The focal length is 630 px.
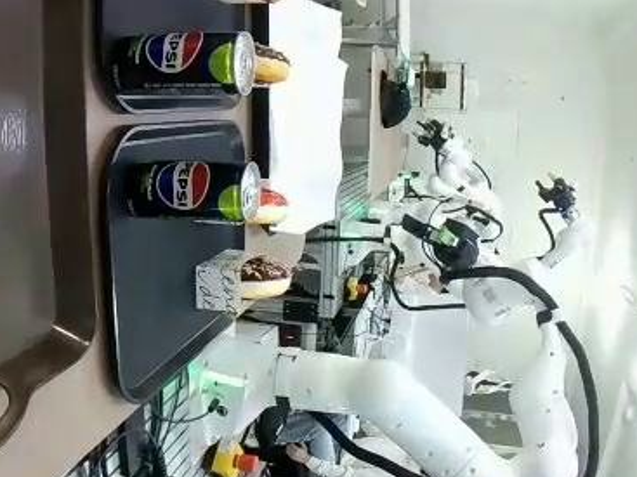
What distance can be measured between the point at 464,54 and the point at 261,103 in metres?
3.515

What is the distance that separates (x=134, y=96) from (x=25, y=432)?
0.991 feet

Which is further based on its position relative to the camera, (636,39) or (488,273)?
(636,39)

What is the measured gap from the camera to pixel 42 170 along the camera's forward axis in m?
0.418

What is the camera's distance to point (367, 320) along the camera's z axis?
2.819 m

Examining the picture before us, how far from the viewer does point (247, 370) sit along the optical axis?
1.129 metres

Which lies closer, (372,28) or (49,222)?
(49,222)

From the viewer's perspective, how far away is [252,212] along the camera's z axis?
53.6cm

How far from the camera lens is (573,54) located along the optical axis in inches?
149.28

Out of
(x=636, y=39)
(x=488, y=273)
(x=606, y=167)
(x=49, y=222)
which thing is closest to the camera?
(x=49, y=222)

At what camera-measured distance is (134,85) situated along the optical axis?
488 mm

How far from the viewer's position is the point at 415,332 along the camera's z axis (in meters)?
2.557

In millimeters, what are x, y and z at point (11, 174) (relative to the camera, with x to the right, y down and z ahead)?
(-203, -47, 385)

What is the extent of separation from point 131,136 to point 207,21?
8.67 inches

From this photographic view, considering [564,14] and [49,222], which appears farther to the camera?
[564,14]

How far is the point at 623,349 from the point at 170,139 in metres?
4.009

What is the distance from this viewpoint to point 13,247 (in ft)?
1.283

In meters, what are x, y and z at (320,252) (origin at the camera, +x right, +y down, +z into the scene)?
(0.008, 0.057, 2.652)

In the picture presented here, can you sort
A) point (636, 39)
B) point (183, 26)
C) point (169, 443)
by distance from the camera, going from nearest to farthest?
1. point (183, 26)
2. point (169, 443)
3. point (636, 39)

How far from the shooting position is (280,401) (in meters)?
1.167

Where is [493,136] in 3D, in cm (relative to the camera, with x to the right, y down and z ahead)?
(120.9, -71.6, 420.4)

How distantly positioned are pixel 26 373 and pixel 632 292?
417.2 cm

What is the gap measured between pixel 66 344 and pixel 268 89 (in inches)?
19.91
